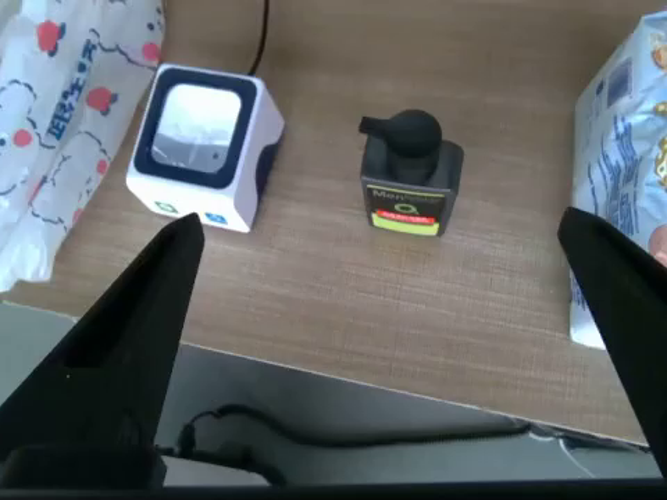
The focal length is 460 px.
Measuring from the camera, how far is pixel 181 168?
0.371 meters

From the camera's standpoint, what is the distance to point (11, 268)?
14.81 inches

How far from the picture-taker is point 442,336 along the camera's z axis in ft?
1.212

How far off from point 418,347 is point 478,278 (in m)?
0.079

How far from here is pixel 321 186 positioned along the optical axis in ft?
1.393

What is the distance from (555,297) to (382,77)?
0.267m

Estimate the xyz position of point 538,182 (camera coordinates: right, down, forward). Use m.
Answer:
(0.182, -0.060, 0.398)

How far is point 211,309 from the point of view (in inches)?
15.63

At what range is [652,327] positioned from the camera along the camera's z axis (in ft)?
0.276

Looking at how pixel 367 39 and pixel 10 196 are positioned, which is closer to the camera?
pixel 10 196

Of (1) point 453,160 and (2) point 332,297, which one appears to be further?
(2) point 332,297

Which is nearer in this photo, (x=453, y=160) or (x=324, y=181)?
(x=453, y=160)

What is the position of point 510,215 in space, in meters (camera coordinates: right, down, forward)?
(0.155, -0.030, 0.393)

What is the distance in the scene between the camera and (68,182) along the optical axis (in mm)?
393

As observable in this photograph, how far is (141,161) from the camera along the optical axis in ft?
1.231

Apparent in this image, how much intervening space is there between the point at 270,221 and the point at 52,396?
13.78 inches

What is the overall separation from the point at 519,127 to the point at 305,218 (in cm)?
21.7
